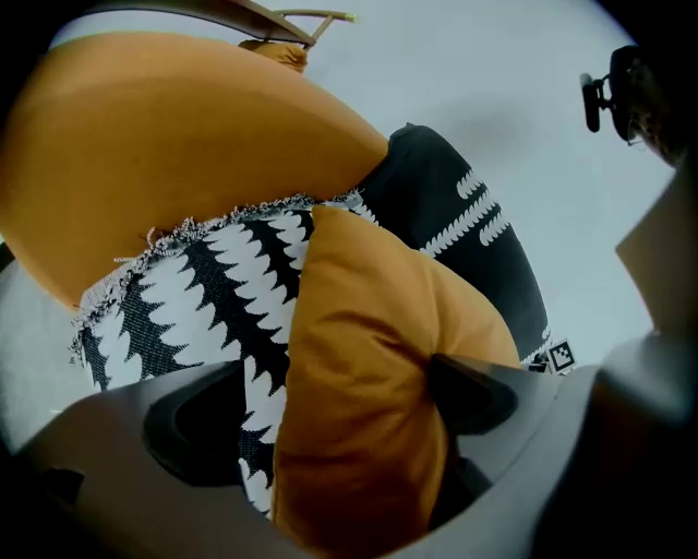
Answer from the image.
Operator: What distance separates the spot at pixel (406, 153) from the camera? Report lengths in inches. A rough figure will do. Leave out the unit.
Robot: 14
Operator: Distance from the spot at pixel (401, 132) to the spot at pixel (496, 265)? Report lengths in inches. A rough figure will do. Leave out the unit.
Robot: 18
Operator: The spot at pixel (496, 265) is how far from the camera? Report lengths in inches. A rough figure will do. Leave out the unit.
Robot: 15
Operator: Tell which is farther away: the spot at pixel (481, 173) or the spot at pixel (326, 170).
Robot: spot at pixel (481, 173)
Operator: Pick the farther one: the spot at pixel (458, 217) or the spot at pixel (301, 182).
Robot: spot at pixel (458, 217)
